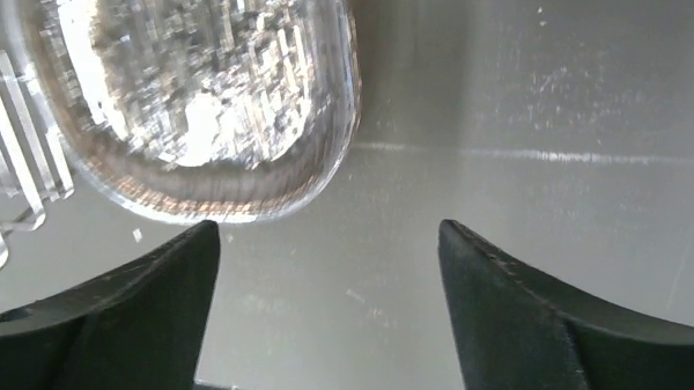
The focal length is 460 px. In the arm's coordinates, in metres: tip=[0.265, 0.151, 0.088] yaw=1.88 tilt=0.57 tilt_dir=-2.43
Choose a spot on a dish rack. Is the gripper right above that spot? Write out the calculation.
Dish rack: at (20, 173)
Where the gripper would land: (369, 157)
Offset right in the picture ~ -0.214 m
Offset up in the picture ~ -0.030 m
Picture right, in the arm's axes = (cos(yaw), sin(yaw)) = (cos(1.88), sin(1.88)) = (-0.304, 0.953)
Picture up, in the arm's axes = (-sin(yaw), cos(yaw)) = (-0.953, -0.304)
Move = offset right * picture right + offset up * picture up = -0.214 * (-0.304, 0.953) + (-0.030) * (-0.953, -0.304) = (0.094, -0.195) m
New position = tip + move = (0.265, 0.151) + (0.094, -0.195) = (0.359, -0.044) m
Distance to move = sqrt(0.094**2 + (-0.195)**2) = 0.216 m
Lined up (within 0.02 m)? 0.216 >= 0.02, so no
